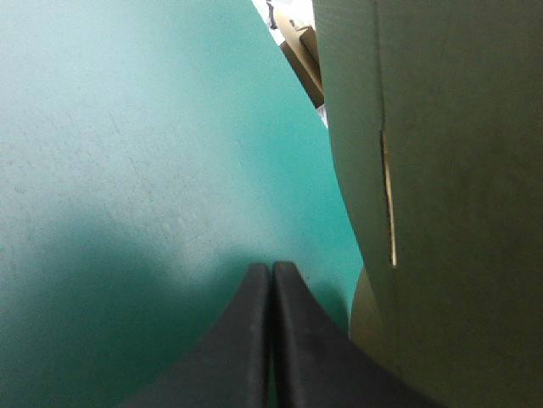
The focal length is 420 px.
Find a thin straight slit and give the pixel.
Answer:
(389, 195)

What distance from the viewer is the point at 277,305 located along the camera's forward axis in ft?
0.315

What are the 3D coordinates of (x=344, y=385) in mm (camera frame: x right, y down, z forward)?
(11, 30, 63)

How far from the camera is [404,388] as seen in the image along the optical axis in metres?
0.062

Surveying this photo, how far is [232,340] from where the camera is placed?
0.255ft

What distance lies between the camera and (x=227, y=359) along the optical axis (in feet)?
0.234

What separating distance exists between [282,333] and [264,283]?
0.018 m

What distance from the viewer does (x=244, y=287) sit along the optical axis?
9.9cm

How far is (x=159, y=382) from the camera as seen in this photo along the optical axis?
0.064m

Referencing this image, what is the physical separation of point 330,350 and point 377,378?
0.036 feet

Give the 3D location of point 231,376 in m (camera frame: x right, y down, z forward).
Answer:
(-0.006, 0.030, 0.066)

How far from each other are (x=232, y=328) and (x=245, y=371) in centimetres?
1.5

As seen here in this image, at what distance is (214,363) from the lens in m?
0.070

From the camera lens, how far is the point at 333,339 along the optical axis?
78 millimetres
